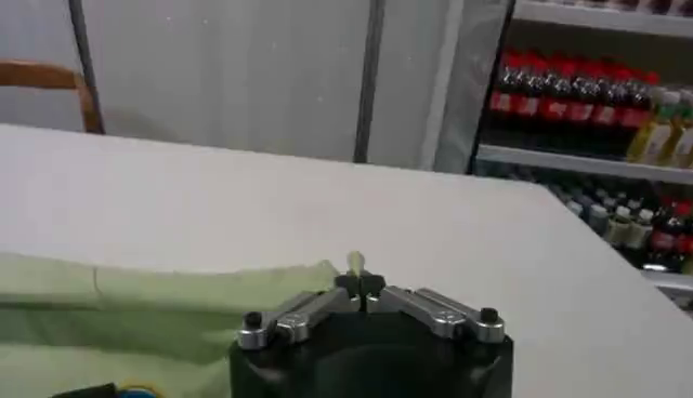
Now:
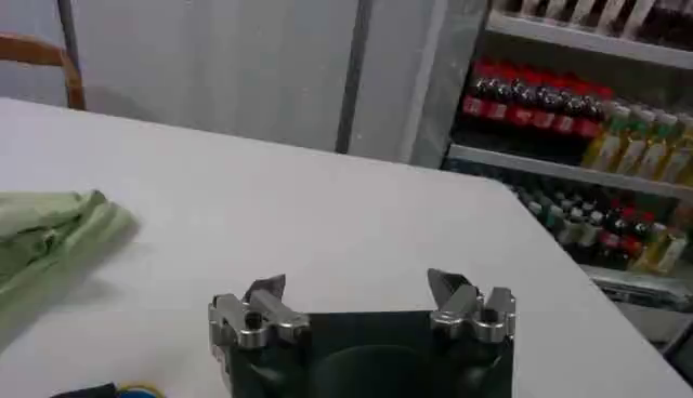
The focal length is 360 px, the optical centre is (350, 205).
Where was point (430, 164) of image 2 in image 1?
[455, 169]
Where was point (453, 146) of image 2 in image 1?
[480, 147]
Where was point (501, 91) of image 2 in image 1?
[531, 84]
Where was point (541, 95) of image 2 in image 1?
[577, 85]
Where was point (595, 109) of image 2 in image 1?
[639, 97]
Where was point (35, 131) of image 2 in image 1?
[27, 158]
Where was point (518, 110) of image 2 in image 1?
[551, 104]
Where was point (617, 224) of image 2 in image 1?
[670, 223]
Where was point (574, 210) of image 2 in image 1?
[619, 209]
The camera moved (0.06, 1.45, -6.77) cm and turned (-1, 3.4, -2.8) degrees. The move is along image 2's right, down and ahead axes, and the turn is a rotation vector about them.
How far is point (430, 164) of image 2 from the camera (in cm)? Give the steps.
Match in image 1: (455, 169)
Lens distortion: small
Corrected for the turn = (455, 169) rotated by (1, -3.4, 2.8) degrees = (434, 168)
Shift in x = 434 - 430 = 4 px, too small to triangulate
Depth by eye: about 114.5 cm
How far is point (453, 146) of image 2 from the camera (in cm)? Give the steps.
Match in image 1: (480, 147)
Lens distortion: small
Corrected for the turn = (480, 147) rotated by (1, -3.4, 2.8) degrees = (459, 148)
Shift in x = 459 - 453 = 6 px, too small to triangulate
Depth by eye: about 104.0 cm
